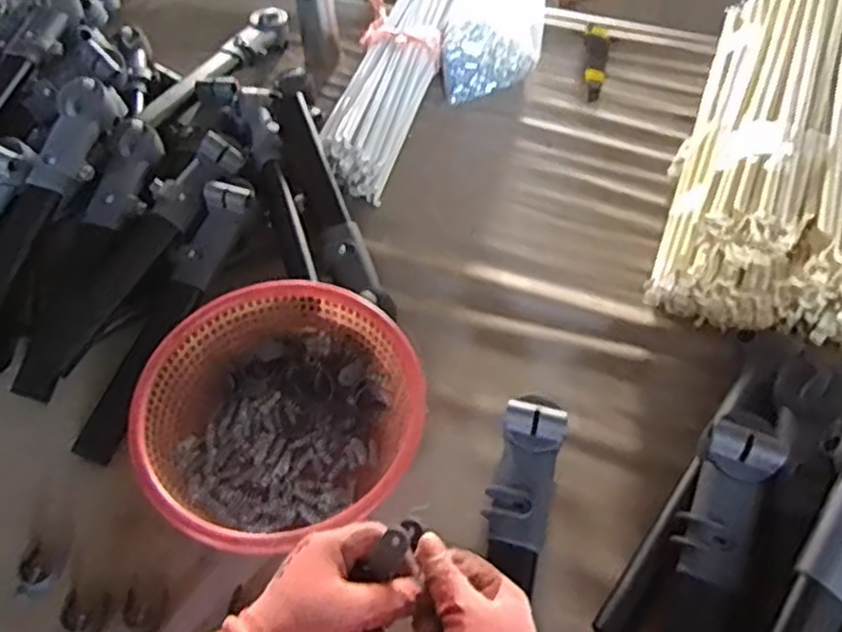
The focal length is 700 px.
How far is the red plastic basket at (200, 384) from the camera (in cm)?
77.8
